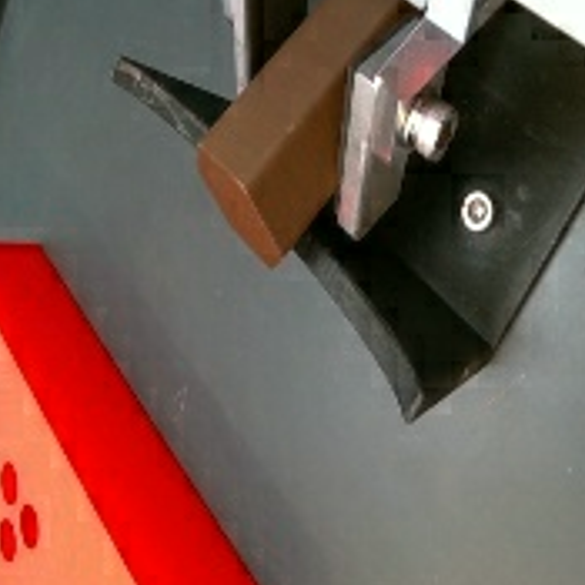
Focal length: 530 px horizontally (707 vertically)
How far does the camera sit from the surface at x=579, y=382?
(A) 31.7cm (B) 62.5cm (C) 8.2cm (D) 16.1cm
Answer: (D) 16.1cm
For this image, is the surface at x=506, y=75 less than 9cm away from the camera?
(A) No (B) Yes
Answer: (A) No
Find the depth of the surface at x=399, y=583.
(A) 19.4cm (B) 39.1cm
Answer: (A) 19.4cm
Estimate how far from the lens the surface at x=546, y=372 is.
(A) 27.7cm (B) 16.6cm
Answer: (B) 16.6cm
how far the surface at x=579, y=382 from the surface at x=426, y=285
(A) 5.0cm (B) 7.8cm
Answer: (A) 5.0cm
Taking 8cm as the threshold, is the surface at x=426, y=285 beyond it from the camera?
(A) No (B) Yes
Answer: (B) Yes
